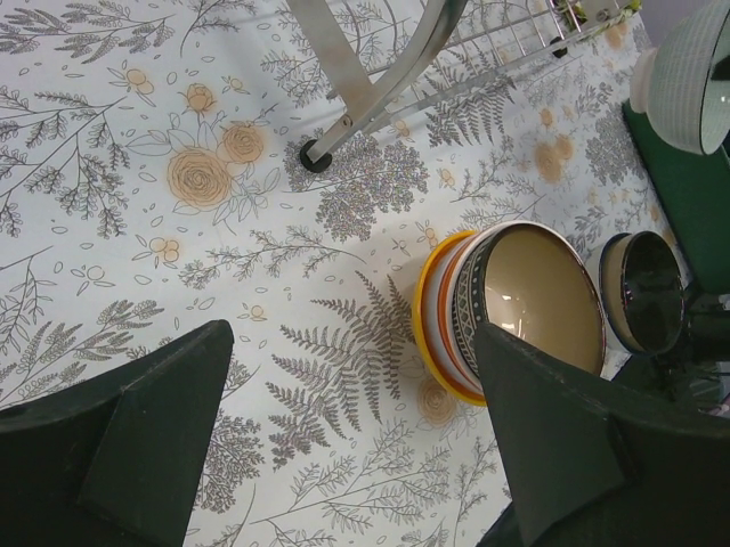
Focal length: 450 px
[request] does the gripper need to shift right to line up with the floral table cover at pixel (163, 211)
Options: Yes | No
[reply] No
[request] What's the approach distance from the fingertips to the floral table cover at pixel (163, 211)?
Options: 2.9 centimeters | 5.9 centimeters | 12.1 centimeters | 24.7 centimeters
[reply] 12.1 centimeters
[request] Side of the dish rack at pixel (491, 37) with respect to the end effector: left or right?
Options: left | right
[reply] right
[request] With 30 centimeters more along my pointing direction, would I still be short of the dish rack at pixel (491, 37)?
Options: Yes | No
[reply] Yes
